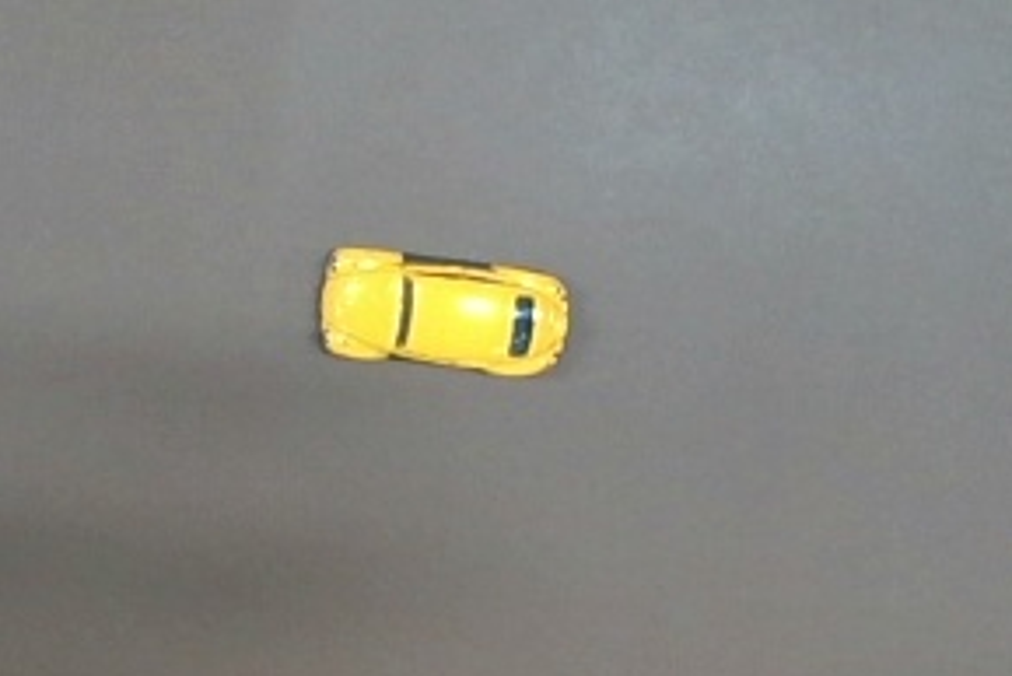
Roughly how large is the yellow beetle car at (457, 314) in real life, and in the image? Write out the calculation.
Real size ≈ 10.4 cm
Opposite edges: (319, 299), (566, 326)
Size in pixels = √((566 - 319)² + (326 - 299)²) = 248 px
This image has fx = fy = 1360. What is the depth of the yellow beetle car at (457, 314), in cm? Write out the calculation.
Distance = focal length × real size / size in pixels = 1360 × 10.4 / 248 = 57.0 cm
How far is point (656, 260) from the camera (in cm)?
59.0
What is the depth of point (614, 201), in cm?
58.6
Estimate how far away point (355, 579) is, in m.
0.62
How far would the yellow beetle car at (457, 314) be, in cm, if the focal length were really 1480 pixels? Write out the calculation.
Distance = focal length × real size / size in pixels = 1480 × 10.4 / 248 = 62.1 cm
